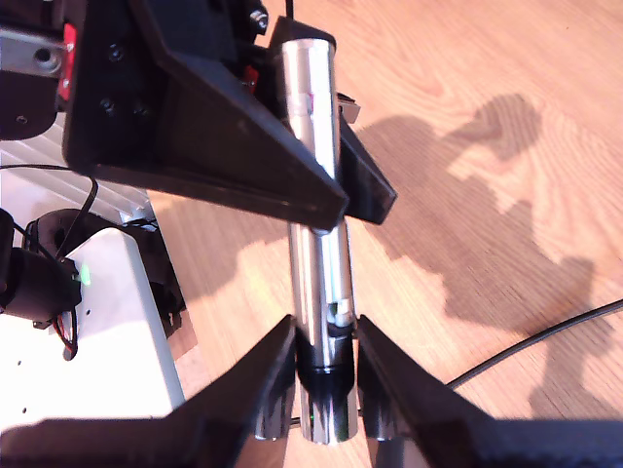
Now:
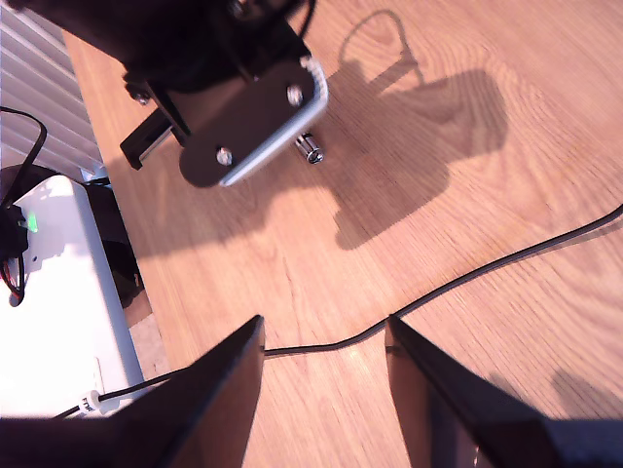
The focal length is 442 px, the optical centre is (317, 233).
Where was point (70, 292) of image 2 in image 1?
[123, 347]
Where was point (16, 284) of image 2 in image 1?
[69, 337]
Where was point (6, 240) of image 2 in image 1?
[59, 293]
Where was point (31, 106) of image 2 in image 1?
hidden
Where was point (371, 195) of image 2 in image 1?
[428, 248]
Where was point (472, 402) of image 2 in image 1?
on the gripper
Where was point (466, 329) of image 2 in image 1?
[542, 393]
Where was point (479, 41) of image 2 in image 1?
[533, 91]
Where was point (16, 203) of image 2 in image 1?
[68, 256]
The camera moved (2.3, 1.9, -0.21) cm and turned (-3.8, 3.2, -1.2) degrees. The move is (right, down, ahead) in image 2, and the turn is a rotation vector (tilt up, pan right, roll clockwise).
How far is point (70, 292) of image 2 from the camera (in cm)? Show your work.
Same point in image 1: (123, 347)
Lens distortion: small
With the camera's turn undone = (123, 347) rotated by (3.8, -3.2, 1.2) degrees = (94, 314)
Parallax in x = 94 - 70 = 24 px
Pixels from centre = 94 - 317 = -223 px
Depth = (focal length * move right - pixels from centre * move ahead) / parallax = (442 * 2.3 - (-223) * (-0.21)) / 24 = (1016.6 - 46.83) / 24 = 969.77 / 24 = 40.4 cm
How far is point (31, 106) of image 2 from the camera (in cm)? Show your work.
Same point in image 1: hidden, so can't triangulate
Depth: about 110.2 cm
